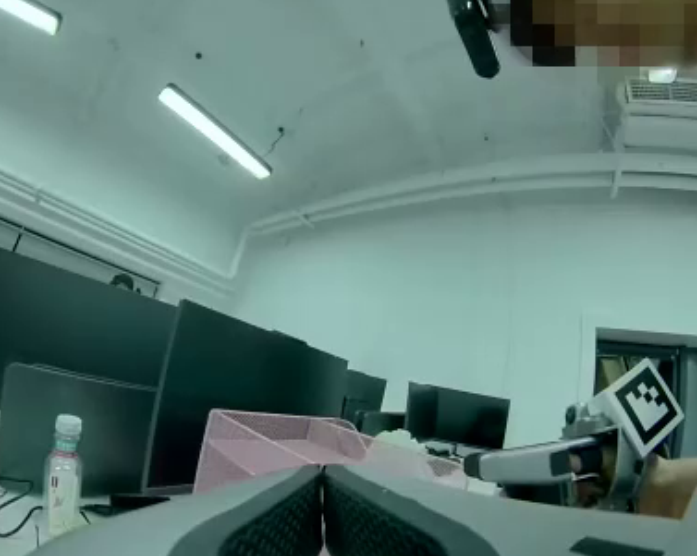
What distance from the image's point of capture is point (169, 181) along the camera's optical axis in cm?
297.2

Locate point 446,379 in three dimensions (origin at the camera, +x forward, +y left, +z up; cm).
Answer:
(203.4, -77.9, -76.8)

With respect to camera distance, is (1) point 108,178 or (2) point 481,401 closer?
(2) point 481,401

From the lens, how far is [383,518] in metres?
0.063

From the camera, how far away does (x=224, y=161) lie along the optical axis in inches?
103.22

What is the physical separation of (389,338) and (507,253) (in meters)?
1.241

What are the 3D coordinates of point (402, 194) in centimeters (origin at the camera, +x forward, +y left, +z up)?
(261.0, -49.9, 77.8)

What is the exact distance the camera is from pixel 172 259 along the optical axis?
2793 mm

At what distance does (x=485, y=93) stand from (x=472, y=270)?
1461 mm

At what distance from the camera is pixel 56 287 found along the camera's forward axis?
1.519 feet

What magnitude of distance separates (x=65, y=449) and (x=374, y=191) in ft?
8.925

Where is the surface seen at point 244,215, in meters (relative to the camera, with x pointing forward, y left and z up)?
(3.912, 1.481, 0.951)

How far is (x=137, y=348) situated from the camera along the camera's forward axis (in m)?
0.559

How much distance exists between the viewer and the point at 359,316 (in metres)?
2.700

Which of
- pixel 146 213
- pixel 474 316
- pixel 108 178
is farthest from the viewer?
pixel 146 213

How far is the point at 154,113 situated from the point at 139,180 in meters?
0.760

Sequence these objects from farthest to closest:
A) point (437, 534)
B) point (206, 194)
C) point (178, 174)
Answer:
point (206, 194) → point (178, 174) → point (437, 534)

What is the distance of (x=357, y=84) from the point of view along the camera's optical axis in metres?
2.197

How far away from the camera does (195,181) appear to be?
128.40 inches

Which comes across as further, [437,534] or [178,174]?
[178,174]

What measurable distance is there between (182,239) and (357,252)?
85.17 inches

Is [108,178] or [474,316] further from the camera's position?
[108,178]

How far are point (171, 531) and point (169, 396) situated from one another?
395 millimetres
